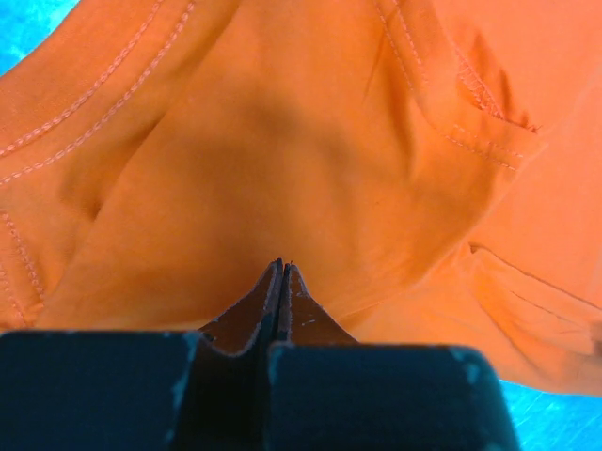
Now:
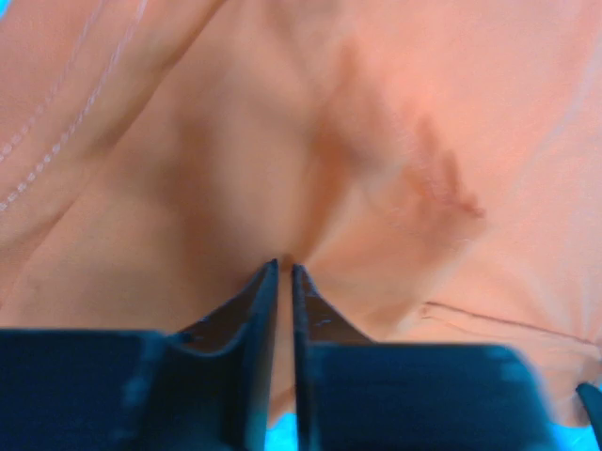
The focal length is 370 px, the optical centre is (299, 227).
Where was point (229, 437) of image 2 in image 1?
on the gripper
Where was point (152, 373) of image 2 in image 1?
on the gripper
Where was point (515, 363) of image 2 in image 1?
on the gripper
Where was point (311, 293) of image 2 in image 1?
on the gripper
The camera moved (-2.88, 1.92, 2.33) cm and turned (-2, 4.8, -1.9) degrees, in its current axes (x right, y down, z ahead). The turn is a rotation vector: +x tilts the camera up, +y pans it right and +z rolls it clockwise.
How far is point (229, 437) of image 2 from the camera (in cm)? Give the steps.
Match in image 1: it moves with the camera, so can't triangulate
Estimated depth ≈ 7.3 cm
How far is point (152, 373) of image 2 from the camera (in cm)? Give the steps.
Match in image 1: it moves with the camera, so can't triangulate
Estimated depth ≈ 4.0 cm
